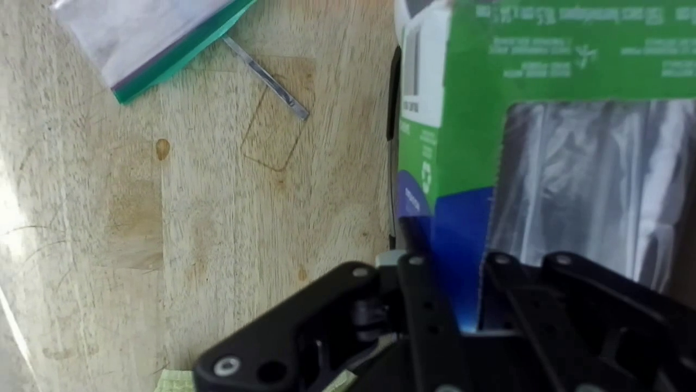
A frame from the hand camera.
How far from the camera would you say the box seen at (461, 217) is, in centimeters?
12.3 cm

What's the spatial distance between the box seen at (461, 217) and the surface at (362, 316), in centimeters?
4.3 cm

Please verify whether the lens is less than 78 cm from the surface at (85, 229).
Yep

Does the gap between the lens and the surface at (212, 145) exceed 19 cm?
Yep

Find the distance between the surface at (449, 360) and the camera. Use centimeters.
7.7 cm

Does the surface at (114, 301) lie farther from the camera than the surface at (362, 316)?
Yep

